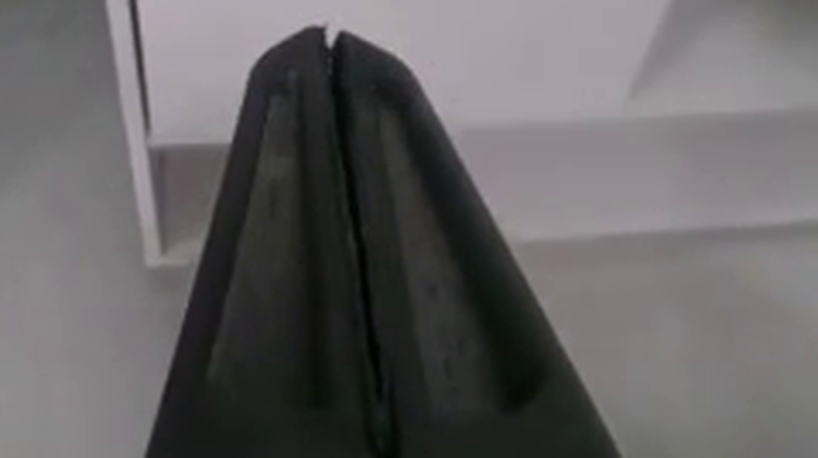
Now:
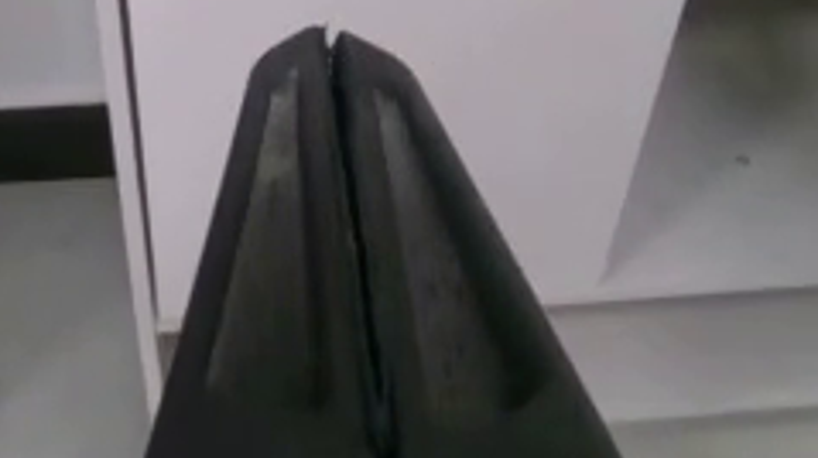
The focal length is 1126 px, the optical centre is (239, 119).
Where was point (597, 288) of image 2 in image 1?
[622, 108]
